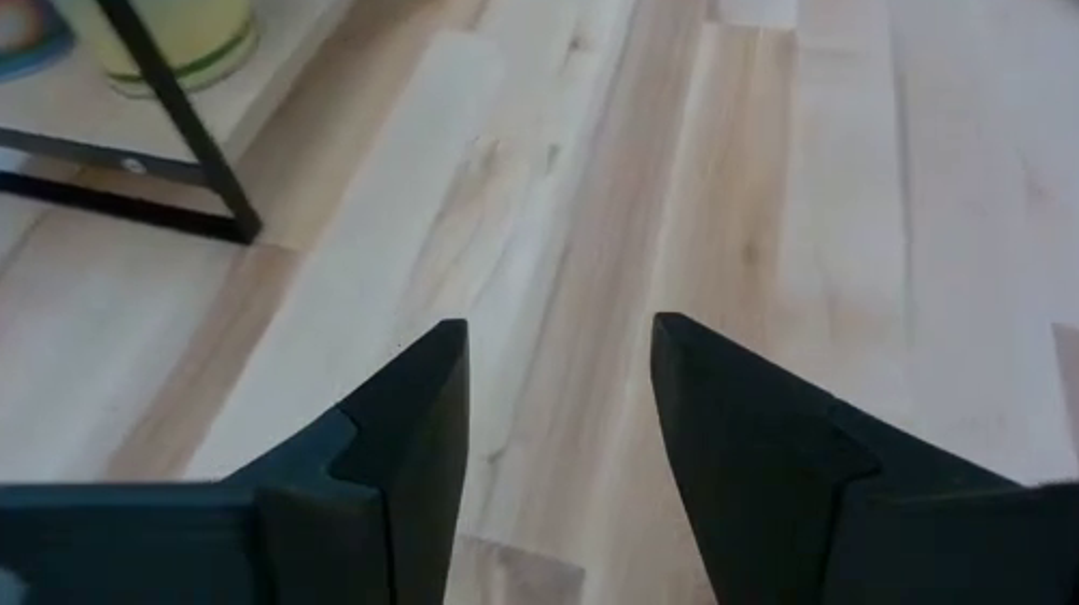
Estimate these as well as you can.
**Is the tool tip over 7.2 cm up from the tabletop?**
yes

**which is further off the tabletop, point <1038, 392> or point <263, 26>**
point <263, 26>

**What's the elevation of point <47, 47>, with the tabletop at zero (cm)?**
5.3

